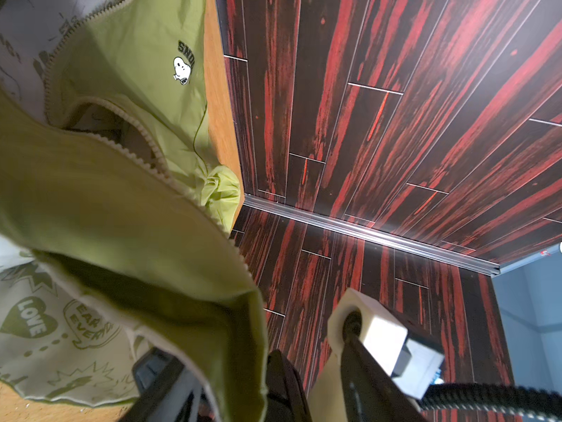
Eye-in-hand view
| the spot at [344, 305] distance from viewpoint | 0.145m |
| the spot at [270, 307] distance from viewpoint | 0.764m |
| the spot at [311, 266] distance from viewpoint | 0.842m |
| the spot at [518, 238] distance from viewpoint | 0.722m |
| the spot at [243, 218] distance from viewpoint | 0.924m |
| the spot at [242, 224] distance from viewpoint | 0.912m |
